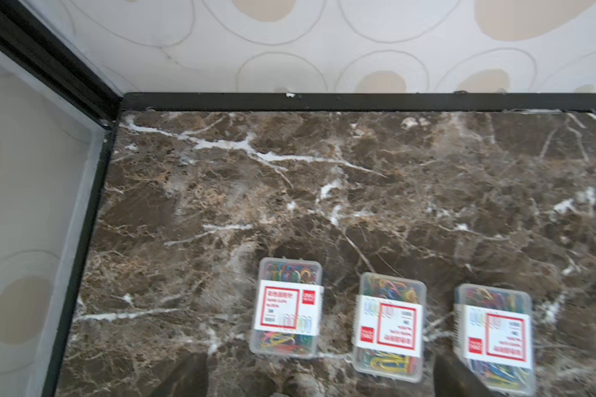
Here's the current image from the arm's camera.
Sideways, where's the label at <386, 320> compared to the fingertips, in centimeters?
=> right: 5.1
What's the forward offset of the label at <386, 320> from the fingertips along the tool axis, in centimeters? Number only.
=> 9.7
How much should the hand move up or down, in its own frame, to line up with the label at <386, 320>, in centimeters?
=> down: 8.4
